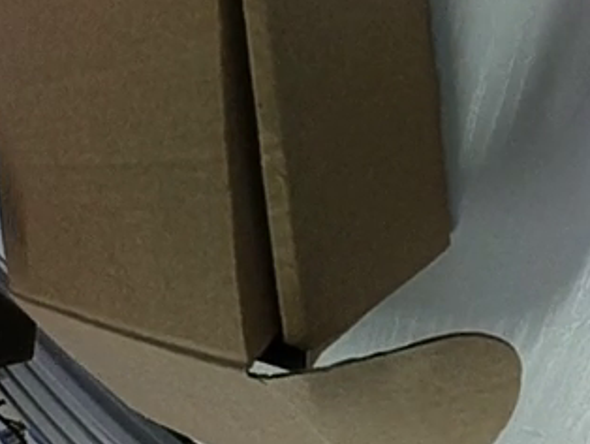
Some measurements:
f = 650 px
- How much further away from here is the spot at pixel (x=53, y=4) than the spot at pixel (x=213, y=126)?
- 0.030 m
- Please compare the spot at pixel (x=239, y=328) and the spot at pixel (x=438, y=130) and say which is nearer to the camera.
- The spot at pixel (x=239, y=328)
- please estimate depth for the spot at pixel (x=502, y=128)
- 0.143 m
- what is distance of the spot at pixel (x=47, y=70) to the camera
- 0.144 m
- Compute the depth of the spot at pixel (x=21, y=138) in camera coordinates.
- 0.160 m
